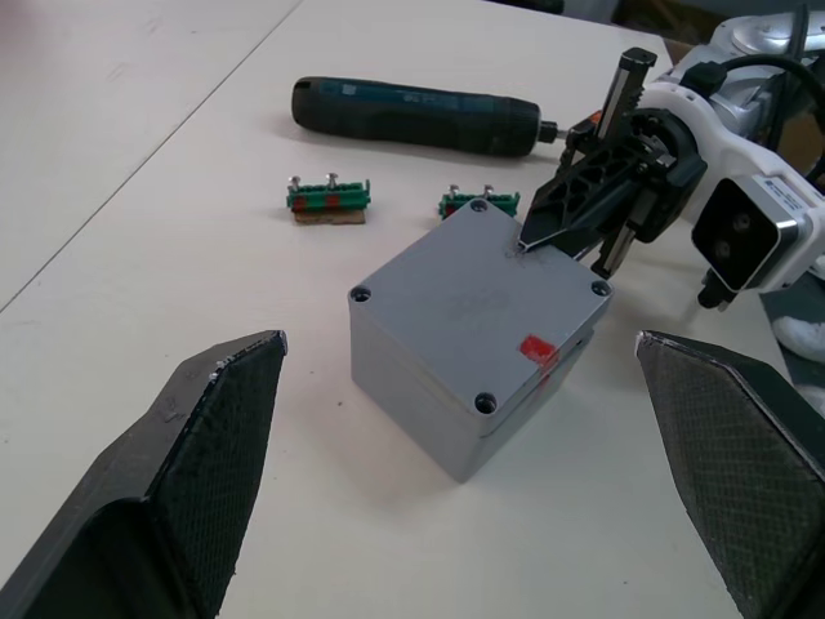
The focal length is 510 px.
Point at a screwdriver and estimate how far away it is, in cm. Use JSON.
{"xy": [337, 106], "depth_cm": 33.4}
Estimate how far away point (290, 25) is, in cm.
47.5
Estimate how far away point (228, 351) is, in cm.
8.2
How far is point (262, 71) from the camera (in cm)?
40.5
